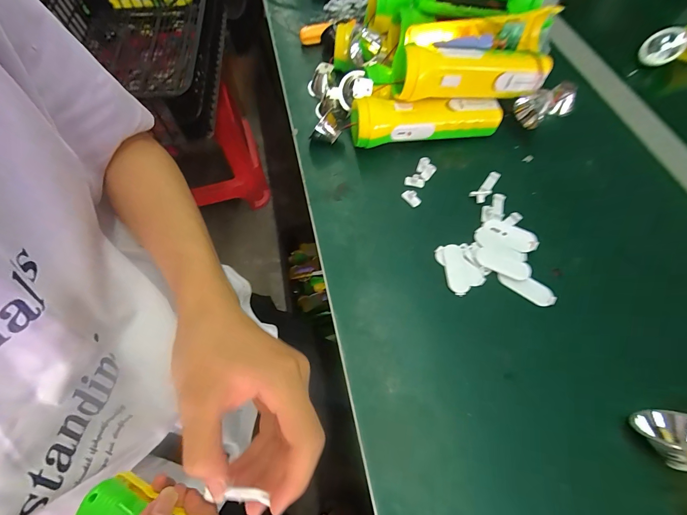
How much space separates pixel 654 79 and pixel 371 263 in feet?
1.774

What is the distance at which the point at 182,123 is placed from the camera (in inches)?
27.67

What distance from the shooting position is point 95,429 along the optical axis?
0.239 m

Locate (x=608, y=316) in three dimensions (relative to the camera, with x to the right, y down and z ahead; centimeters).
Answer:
(23.4, 5.2, 27.9)

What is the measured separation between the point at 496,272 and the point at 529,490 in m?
0.166

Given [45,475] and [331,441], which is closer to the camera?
[45,475]

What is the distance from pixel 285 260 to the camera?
1.141 m

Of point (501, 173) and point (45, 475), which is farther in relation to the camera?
point (501, 173)

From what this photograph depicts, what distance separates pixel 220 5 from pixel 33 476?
131.0 cm

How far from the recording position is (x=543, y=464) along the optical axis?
22.9 cm

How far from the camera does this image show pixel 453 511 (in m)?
0.217

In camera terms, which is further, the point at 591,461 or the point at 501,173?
the point at 501,173

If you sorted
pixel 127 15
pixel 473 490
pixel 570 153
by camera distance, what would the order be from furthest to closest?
pixel 127 15, pixel 570 153, pixel 473 490

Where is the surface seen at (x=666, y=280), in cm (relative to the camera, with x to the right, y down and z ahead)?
(31.6, 2.3, 30.7)

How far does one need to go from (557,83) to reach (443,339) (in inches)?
14.24

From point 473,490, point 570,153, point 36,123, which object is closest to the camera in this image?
point 36,123

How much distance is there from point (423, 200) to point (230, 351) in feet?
0.784

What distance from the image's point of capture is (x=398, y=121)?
0.335 meters

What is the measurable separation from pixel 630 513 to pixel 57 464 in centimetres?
39.3

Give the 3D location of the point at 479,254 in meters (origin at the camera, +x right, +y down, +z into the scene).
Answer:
(0.129, -0.003, 0.299)

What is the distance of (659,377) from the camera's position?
0.251 meters

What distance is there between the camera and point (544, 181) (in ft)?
1.145

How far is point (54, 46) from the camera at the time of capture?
222 mm
